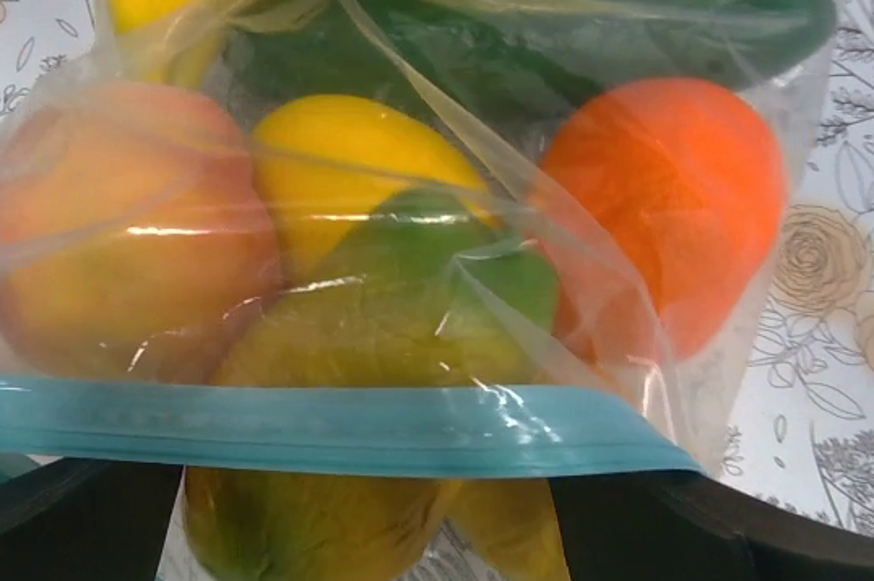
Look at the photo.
1. Can you see if the pale blue zip strip at column 468, row 430 is left of the fingertips?
Nope
2. Relative to the gripper, is the speckled pale yellow fruit at column 504, row 515 on the left?
Nope
3. Camera-to-pale blue zip strip at column 468, row 430 range? (in inches)
3.9 in
